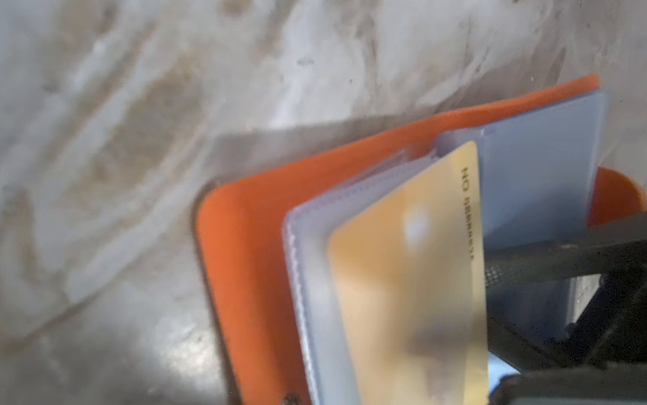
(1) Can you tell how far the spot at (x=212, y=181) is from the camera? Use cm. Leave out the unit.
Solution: 7.5
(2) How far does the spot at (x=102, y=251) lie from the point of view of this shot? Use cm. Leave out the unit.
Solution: 6.2
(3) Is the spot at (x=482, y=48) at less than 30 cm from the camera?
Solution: yes
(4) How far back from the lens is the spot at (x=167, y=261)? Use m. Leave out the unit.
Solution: 0.069
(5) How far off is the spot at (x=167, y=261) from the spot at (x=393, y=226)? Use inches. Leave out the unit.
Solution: 1.9
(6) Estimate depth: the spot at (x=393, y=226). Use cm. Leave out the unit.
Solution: 8.8
